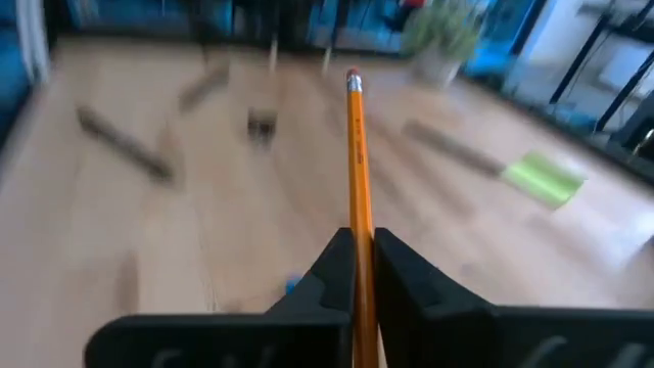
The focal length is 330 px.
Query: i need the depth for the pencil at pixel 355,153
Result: I'd say 121 millimeters.
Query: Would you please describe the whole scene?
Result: A gripper holds an orange pencil upright, with its eraser end at the top, over a light wooden table. Several blurry objects are scattered on the table, including some dark elongated ones and one with a bright green part. A potted plant and some dark furniture or equipment can be seen in the background.
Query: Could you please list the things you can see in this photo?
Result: I can see a pencil, black gripper fingers, a wooden table, a potted plant, some dark elongated objects, a small dark object, a small blue object and something with a bright green part.
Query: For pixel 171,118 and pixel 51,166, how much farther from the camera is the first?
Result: My estimate is 95 millimeters.
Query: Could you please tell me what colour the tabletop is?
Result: The tabletop is a light wood brown.
